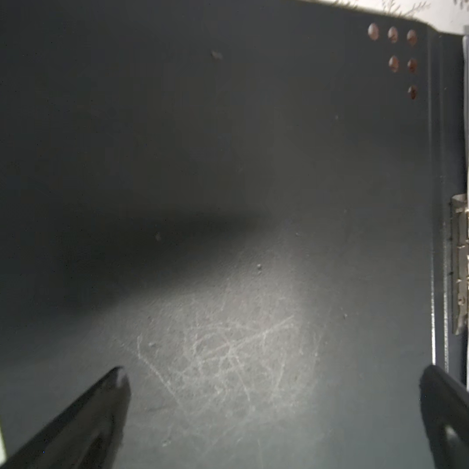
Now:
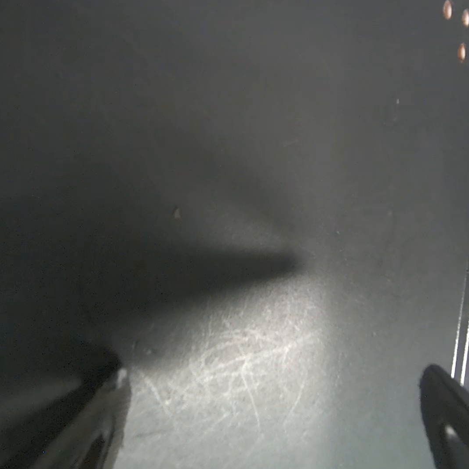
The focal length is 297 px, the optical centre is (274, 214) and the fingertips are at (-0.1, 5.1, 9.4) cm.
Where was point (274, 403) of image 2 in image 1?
[260, 380]
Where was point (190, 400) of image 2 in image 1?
[188, 380]
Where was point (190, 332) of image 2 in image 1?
[181, 326]
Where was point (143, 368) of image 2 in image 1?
[147, 357]
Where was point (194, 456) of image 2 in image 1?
[197, 426]
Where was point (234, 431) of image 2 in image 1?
[229, 404]
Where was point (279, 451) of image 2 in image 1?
[270, 420]
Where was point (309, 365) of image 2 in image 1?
[287, 346]
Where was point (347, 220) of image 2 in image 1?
[304, 222]
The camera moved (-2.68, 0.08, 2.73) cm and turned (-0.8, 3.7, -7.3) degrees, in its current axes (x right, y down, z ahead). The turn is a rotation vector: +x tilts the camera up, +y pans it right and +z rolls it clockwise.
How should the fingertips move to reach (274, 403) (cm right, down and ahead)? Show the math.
In image 1: (260, 380)
Lens distortion: small
Corrected for the turn = (260, 380) rotated by (0.8, -3.7, 7.3) degrees = (220, 371)
Shift in x = 220 - 274 = -54 px
Pixels from centre = 220 - 274 = -54 px
Depth = (focal length · move right - pixels from centre · move ahead) / shift = (297 · (-2.68) - (-54) · 2.73) / (-54) = (-795.96 - (-147.42)) / (-54) = -648.54 / (-54) = 12.0 cm
Right of the camera ≈ 0.0 cm
Down from the camera ≈ 7.2 cm
From the fingertips = (right, down, depth) - fingertips = (0.0, 7.2, 12.0) - (-0.1, 5.1, 9.4) = (0.1, 2.1, 2.6) cm
Would closing now pinch that exact spot? no
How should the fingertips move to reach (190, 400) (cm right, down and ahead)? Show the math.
In image 1: (188, 380)
Lens distortion: small
Corrected for the turn = (188, 380) rotated by (0.8, -3.7, 7.3) degrees = (147, 365)
Shift in x = 147 - 190 = -43 px
Pixels from centre = 147 - 274 = -127 px
Depth = (focal length · move right - pixels from centre · move ahead) / shift = (297 · (-2.68) - (-127) · 2.73) / (-43) = (-795.96 - (-346.71)) / (-43) = -449.25 / (-43) = 10.4 cm
Right of the camera ≈ -2.9 cm
Down from the camera ≈ 6.1 cm
From the fingertips = (right, down, depth) - fingertips = (-2.9, 6.1, 10.4) - (-0.1, 5.1, 9.4) = (-2.8, 1.0, 1.0) cm
Would closing now pinch that exact spot? maybe
